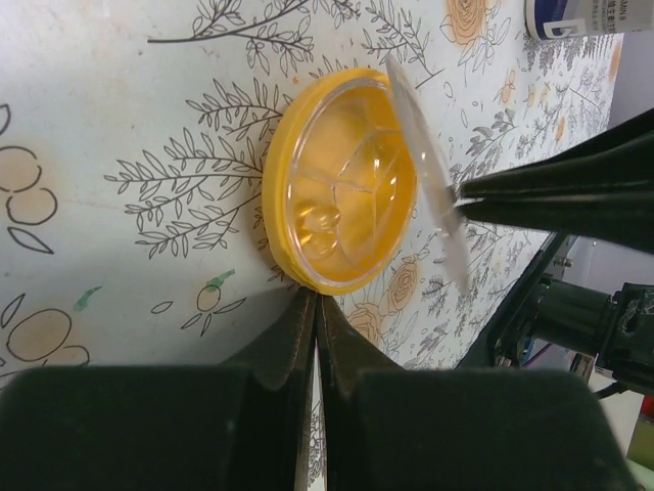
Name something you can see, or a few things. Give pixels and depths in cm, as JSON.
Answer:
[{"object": "white bottle", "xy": [577, 16], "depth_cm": 21.9}]

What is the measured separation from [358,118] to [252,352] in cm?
9.0

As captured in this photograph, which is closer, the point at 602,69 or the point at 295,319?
the point at 295,319

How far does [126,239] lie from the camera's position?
9.8cm

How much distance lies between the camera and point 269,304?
0.14 m

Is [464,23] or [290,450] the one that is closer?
[290,450]

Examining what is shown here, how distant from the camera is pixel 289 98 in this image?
124mm

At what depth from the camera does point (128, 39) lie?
87 millimetres

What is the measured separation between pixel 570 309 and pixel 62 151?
40.8cm

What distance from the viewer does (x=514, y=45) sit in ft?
0.77

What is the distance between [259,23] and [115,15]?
0.127 ft

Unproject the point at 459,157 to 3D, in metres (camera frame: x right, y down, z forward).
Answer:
(0.076, -0.050, 0.217)

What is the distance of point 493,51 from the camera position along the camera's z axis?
0.22m

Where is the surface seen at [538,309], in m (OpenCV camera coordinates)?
(0.211, 0.058, 0.384)

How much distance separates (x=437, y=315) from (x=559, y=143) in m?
0.22

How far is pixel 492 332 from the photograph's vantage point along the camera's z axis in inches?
13.11

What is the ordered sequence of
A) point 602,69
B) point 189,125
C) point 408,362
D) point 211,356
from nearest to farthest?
1. point 189,125
2. point 211,356
3. point 408,362
4. point 602,69

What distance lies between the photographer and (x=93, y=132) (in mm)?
87
